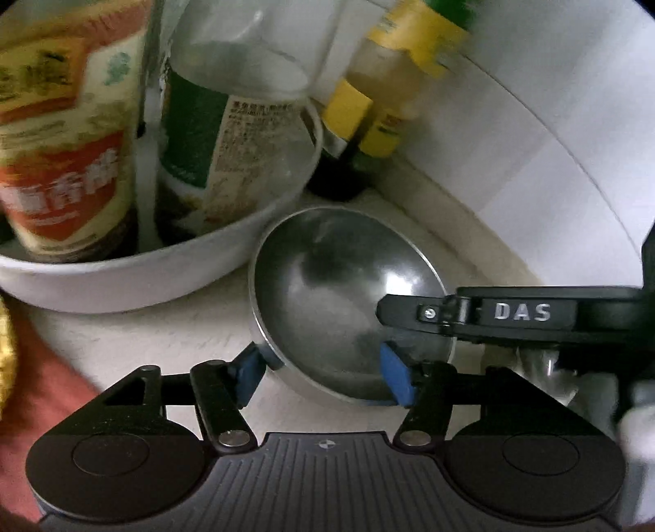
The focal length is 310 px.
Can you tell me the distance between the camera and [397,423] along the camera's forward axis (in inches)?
6.78

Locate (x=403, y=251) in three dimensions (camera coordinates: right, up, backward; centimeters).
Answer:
(4.9, 1.5, -19.3)

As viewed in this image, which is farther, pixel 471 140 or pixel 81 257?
pixel 471 140

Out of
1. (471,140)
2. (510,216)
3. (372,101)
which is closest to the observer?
(372,101)

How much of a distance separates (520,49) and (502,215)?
17.7 cm

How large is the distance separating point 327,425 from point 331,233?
0.377 feet

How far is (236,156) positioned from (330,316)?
0.345 feet

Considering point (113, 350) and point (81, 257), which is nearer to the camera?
point (81, 257)

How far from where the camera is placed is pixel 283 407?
0.160 meters

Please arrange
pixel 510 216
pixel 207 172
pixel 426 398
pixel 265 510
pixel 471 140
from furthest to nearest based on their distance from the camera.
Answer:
pixel 510 216, pixel 471 140, pixel 207 172, pixel 426 398, pixel 265 510

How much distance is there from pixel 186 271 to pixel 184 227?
25mm

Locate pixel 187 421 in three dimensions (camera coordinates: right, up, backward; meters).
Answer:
(-0.069, -0.073, -0.129)

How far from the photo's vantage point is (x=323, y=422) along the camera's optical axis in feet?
0.537

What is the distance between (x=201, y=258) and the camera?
13.4cm

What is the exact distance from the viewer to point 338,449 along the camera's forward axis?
5.7 centimetres

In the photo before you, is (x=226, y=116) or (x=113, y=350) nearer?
(x=226, y=116)

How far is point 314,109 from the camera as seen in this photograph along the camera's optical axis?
23.3cm

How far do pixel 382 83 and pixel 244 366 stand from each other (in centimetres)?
19.5

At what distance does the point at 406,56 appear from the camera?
0.529ft

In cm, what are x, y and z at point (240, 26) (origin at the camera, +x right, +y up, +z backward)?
(-2.8, 8.1, -7.3)

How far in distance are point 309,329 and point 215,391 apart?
3.59 inches

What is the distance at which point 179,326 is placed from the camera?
0.515 ft

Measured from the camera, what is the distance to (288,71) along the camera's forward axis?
0.092 metres
